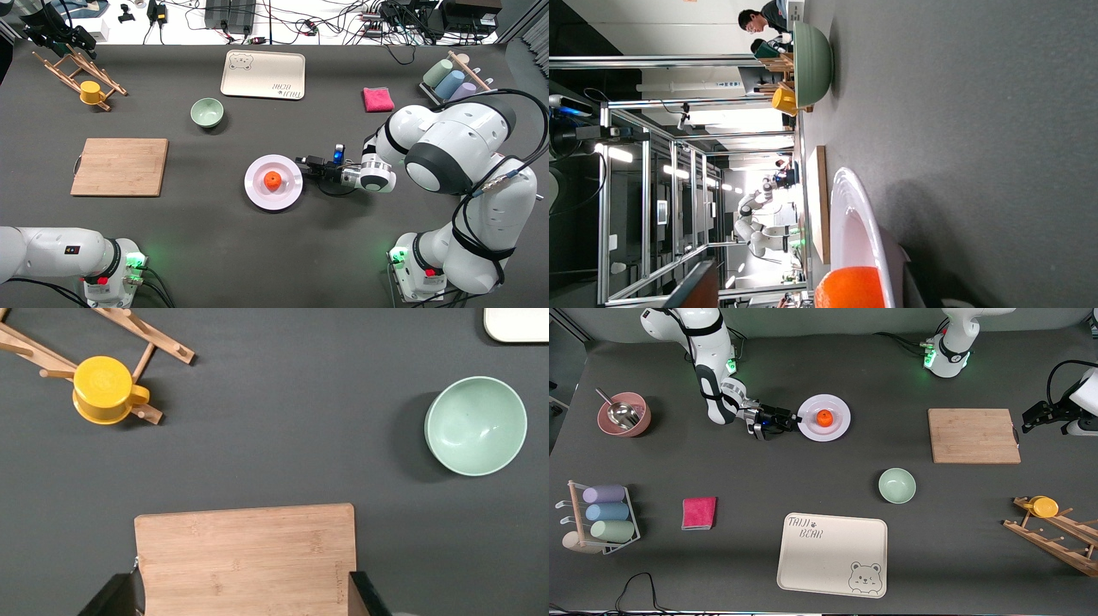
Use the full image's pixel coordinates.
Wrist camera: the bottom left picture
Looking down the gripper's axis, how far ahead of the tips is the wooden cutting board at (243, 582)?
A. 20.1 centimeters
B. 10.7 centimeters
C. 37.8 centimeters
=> C.
